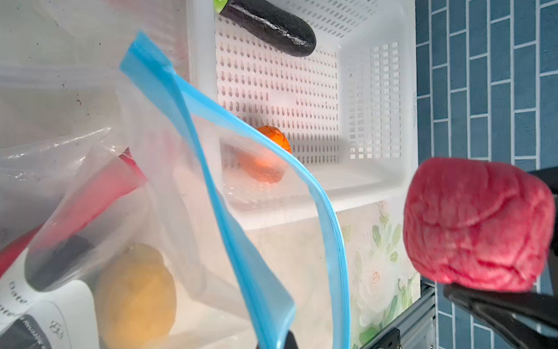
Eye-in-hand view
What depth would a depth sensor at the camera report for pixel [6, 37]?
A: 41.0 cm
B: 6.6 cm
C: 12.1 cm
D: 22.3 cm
D: 22.3 cm

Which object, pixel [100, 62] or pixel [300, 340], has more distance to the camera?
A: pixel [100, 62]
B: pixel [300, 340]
B: pixel [300, 340]

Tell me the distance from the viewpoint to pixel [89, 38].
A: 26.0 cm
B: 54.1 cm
A: 26.0 cm

